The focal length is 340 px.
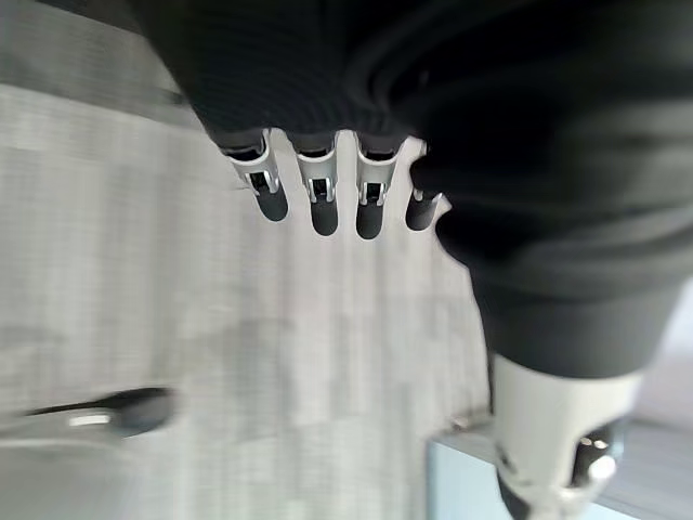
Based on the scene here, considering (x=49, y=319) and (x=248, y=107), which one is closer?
(x=248, y=107)

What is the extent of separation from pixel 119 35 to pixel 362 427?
0.823m

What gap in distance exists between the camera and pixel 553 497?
3.49 inches

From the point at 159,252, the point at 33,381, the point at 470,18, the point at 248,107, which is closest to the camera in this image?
the point at 470,18

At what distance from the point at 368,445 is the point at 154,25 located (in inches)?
31.68

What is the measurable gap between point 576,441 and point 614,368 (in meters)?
0.022

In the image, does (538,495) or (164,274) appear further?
(164,274)

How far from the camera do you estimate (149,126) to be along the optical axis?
53.0cm

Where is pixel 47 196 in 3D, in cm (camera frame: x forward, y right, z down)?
(44.8, -40.6, -11.2)

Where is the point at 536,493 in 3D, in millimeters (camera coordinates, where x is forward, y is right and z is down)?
(91, 49, 57)

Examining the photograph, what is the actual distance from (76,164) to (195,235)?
0.176m

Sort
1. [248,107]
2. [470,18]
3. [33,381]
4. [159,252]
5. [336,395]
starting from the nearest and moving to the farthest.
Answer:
[470,18], [248,107], [33,381], [159,252], [336,395]

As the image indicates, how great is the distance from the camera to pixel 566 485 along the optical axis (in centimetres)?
8.6

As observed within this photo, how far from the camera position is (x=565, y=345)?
6.8cm

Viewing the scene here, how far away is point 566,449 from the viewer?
8.1cm

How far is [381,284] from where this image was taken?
812 millimetres

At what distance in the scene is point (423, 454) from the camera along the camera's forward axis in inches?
33.41

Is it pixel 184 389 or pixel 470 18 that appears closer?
pixel 470 18

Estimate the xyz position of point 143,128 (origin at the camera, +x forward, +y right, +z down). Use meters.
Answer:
(0.524, -0.324, -0.235)

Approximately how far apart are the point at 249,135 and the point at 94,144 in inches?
21.11

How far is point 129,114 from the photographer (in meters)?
0.514

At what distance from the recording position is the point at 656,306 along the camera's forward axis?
62mm

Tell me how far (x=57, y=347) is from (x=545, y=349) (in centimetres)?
56.6
